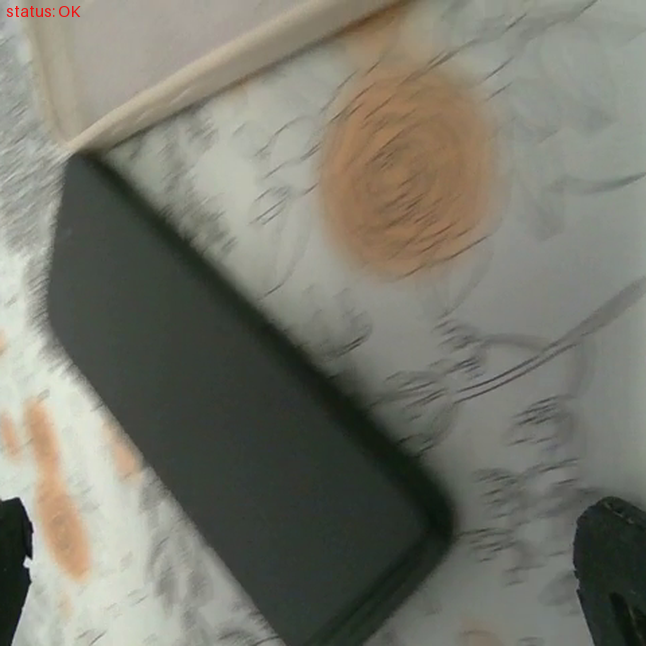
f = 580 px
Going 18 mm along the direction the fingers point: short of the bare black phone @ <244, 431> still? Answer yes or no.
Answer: yes
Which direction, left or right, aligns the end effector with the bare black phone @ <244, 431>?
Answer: Left, no doubt.
